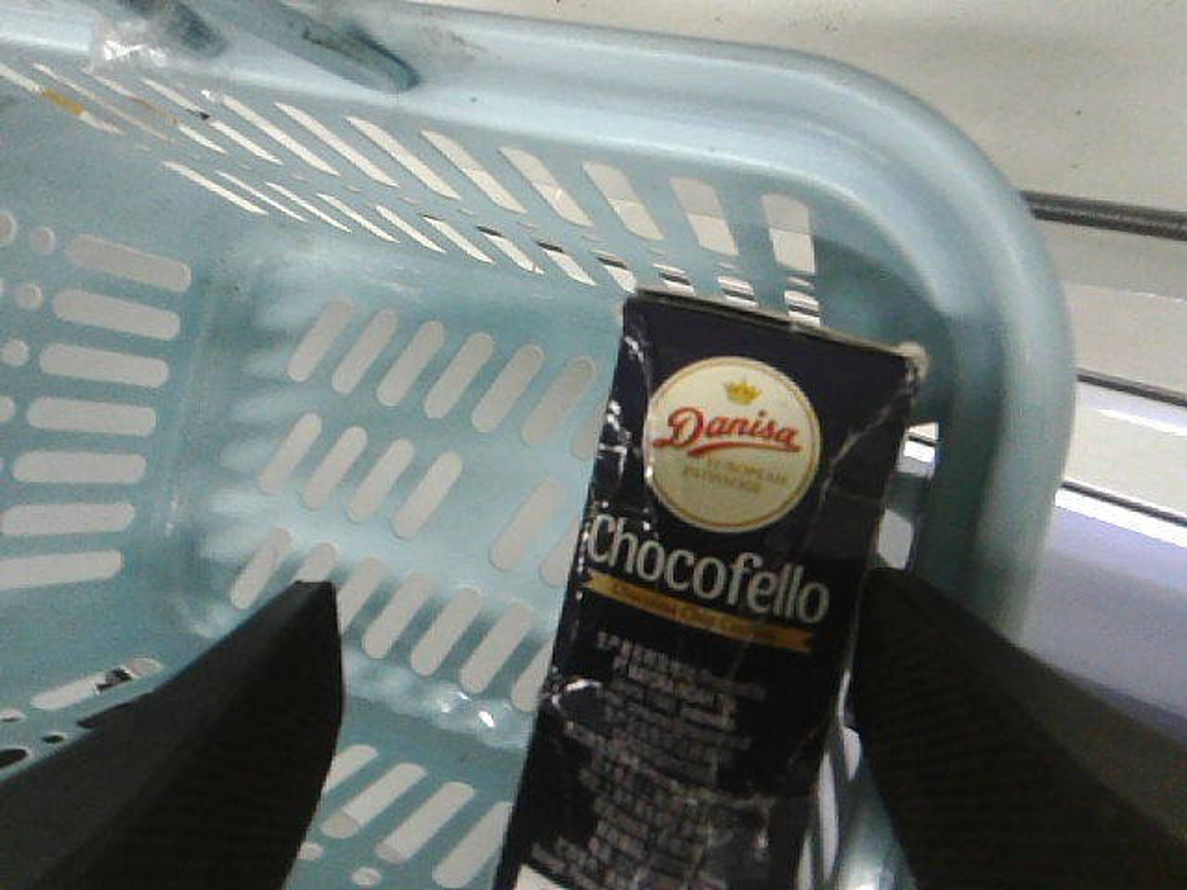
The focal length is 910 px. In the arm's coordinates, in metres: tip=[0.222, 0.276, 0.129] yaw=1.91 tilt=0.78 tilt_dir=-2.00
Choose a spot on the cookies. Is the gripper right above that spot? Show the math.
Cookies: at (714, 612)
Going straight down, the gripper lands at: (595, 643)
Offset right in the image ≈ 0.017 m
Offset up in the image ≈ 0.005 m
Image right, in the arm's axes = (cos(yaw), sin(yaw)) = (cos(1.91), sin(1.91)) = (-0.333, 0.943)
Image up, in the arm's axes = (-sin(yaw), cos(yaw)) = (-0.943, -0.333)
Move = offset right × image right + offset up × image up = 0.017 × (-0.333, 0.943) + 0.005 × (-0.943, -0.333) = (-0.010, 0.014) m
Goal = tip + move = (0.222, 0.276) + (-0.010, 0.014) = (0.212, 0.290) m
Length of the move = √((-0.010)² + 0.014²) = 0.017 m
Lined up (within 0.02 m)? 0.017 < 0.02, so yes
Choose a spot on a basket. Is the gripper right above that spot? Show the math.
Basket: at (279, 371)
Going straight down, the gripper lands at: (595, 643)
Offset right in the image ≈ -0.201 m
Offset up in the image ≈ 0.072 m
Image right, in the arm's axes = (cos(yaw), sin(yaw)) = (cos(1.91), sin(1.91)) = (-0.333, 0.943)
Image up, in the arm's axes = (-sin(yaw), cos(yaw)) = (-0.943, -0.333)
Move = offset right × image right + offset up × image up = -0.201 × (-0.333, 0.943) + 0.072 × (-0.943, -0.333) = (-0.001, -0.214) m
Goal = tip + move = (0.222, 0.276) + (-0.001, -0.214) = (0.221, 0.062) m
Length of the move = √((-0.001)² + (-0.214)²) = 0.214 m
Lined up (within 0.02 m)? 0.214 ≥ 0.02, so no
